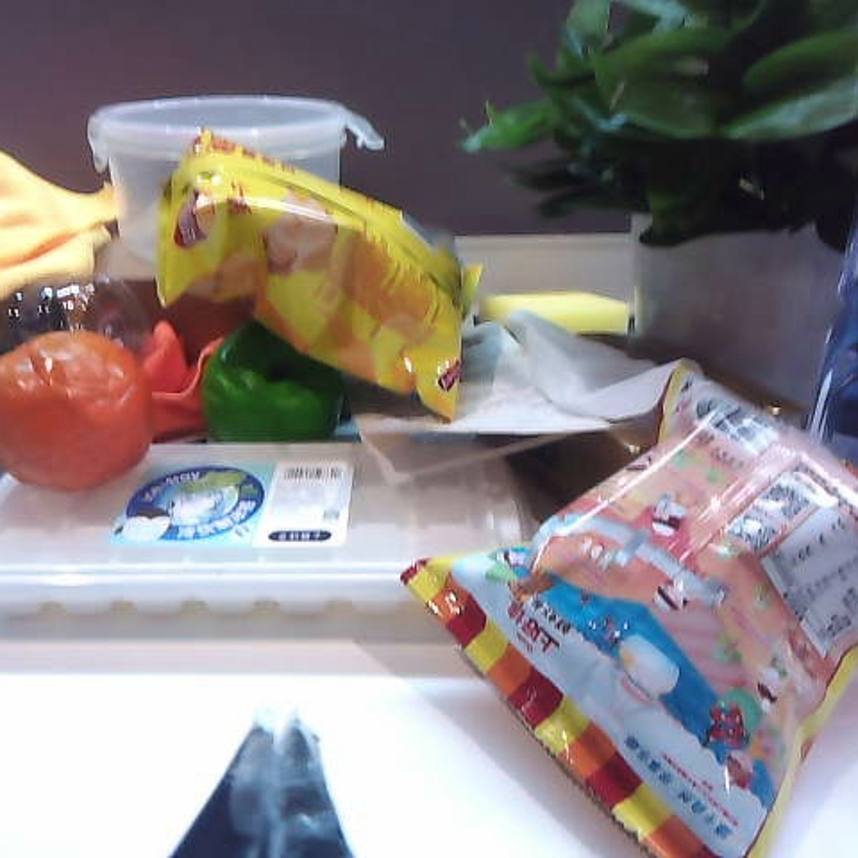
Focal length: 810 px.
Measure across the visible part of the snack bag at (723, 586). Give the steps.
Physical size ≈ 13.8 cm
Edges: (548, 746), (849, 472)
Size in pixels = sqrt((849 - 548)^2 + (746 - 472)^2) = 407 px
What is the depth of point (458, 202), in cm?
69.6
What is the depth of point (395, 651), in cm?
33.2
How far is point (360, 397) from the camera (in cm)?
43.8
